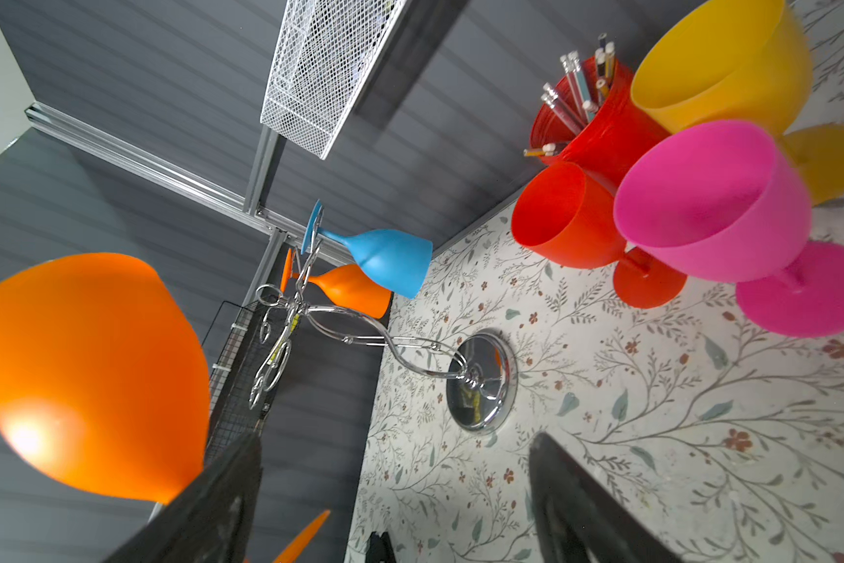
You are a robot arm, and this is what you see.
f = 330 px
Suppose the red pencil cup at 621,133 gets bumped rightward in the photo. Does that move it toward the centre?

no

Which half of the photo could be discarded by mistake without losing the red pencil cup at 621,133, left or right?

left

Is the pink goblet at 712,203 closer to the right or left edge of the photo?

right

